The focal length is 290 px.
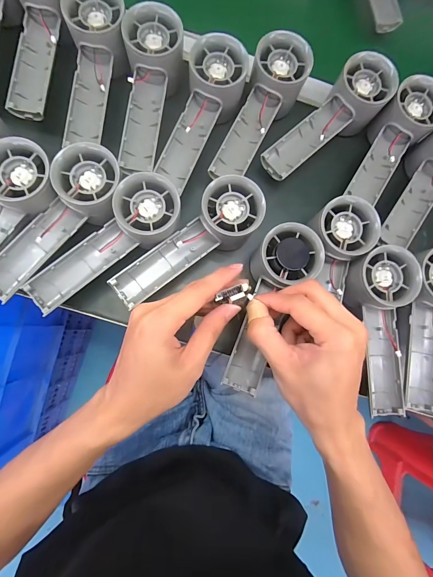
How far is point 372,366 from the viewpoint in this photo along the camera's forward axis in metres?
0.291

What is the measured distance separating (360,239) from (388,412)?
16.7cm

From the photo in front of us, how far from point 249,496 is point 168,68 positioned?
494 millimetres

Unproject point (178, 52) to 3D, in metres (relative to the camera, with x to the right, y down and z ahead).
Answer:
(-0.038, -0.236, 0.292)

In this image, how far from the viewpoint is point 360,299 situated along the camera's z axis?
0.946 ft

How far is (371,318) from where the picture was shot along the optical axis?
296 millimetres

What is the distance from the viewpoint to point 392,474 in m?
0.892

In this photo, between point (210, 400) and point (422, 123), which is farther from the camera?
point (210, 400)

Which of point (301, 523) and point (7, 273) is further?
point (301, 523)

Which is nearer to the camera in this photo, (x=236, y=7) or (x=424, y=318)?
(x=424, y=318)

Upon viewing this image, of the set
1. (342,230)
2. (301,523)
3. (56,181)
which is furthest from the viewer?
(301,523)

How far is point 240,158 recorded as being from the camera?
1.006 ft

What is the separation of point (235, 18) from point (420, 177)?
391 millimetres

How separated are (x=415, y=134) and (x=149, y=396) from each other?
1.197 feet

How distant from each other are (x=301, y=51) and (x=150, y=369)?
333 millimetres

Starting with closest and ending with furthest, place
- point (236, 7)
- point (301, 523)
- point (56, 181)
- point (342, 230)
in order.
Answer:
point (56, 181) < point (342, 230) < point (301, 523) < point (236, 7)

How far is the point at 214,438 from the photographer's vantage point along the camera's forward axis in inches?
16.05

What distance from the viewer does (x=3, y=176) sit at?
25.6 centimetres

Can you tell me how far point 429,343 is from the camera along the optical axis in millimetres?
293

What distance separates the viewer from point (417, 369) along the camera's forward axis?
291 millimetres

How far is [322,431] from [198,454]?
0.658 feet

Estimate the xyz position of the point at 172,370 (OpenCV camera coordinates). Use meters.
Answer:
(-0.032, 0.059, 0.213)

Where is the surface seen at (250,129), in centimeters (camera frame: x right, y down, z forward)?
(3.6, -16.8, 31.1)
